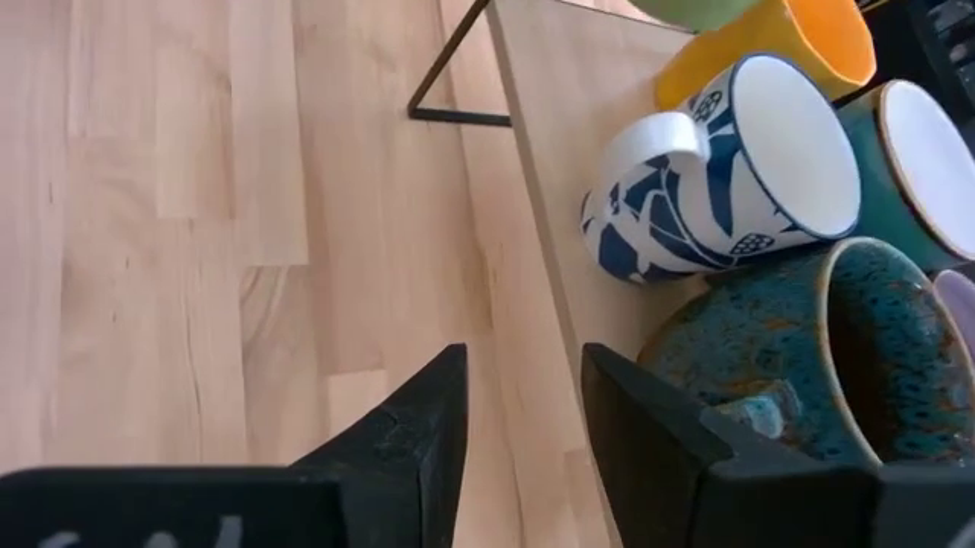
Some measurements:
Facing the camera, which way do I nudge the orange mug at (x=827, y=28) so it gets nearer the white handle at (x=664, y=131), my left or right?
Right
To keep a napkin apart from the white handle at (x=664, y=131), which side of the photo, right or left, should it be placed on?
Left
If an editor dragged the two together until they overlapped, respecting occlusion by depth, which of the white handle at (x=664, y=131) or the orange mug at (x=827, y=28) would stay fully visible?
The white handle
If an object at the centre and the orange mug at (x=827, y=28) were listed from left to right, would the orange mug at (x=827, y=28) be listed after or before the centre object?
After
